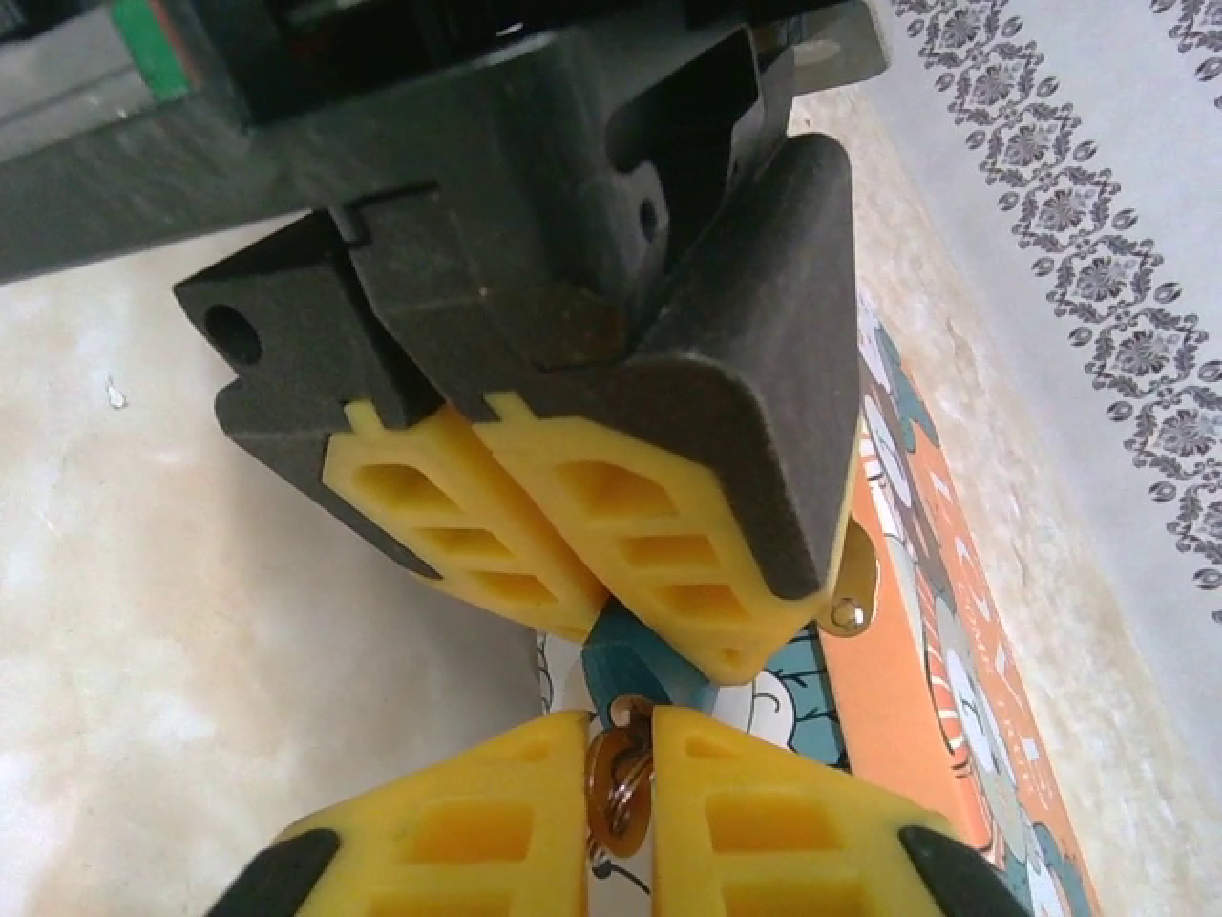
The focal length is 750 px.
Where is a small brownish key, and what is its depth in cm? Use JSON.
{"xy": [615, 803], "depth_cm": 9.0}
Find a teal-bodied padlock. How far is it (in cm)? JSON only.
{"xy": [640, 665], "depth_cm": 9.5}
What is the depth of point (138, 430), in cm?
15.9
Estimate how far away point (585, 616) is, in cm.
9.8
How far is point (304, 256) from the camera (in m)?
0.060
